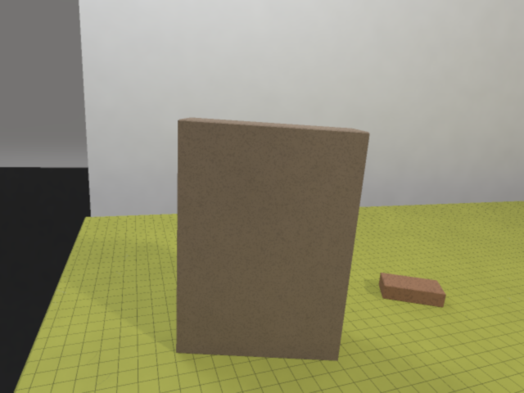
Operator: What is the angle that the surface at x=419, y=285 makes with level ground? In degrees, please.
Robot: 0
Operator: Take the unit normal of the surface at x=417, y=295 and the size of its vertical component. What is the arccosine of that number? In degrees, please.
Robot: 89
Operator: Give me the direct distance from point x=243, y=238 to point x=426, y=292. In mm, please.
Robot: 220
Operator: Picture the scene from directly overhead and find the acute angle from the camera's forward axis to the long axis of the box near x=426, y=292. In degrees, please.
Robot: 80
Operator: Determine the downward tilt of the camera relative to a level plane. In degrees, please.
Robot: 14
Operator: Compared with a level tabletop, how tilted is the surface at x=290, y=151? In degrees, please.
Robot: 90
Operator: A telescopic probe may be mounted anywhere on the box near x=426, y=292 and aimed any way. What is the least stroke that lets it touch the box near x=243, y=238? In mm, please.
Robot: 88
